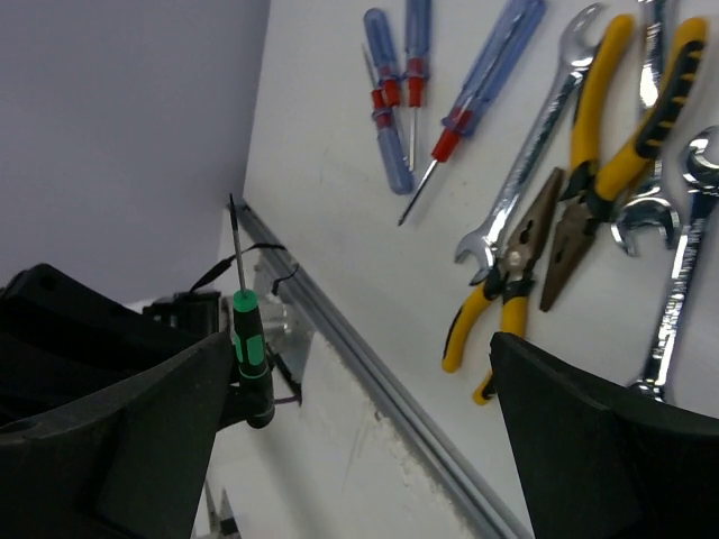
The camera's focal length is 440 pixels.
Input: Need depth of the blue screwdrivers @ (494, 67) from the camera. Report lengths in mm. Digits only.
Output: 289
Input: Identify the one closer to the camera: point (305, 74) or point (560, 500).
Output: point (560, 500)
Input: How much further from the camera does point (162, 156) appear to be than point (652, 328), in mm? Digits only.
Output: 479
